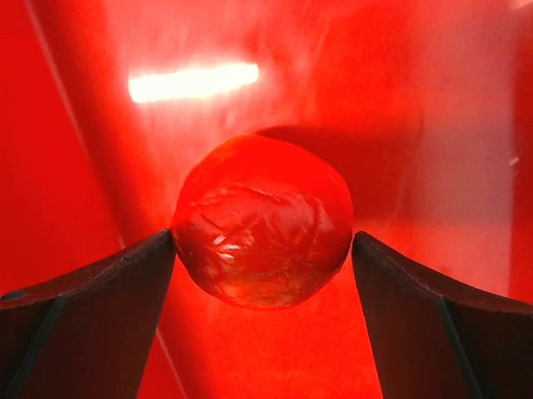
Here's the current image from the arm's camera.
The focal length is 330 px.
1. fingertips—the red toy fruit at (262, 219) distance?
3.2 cm
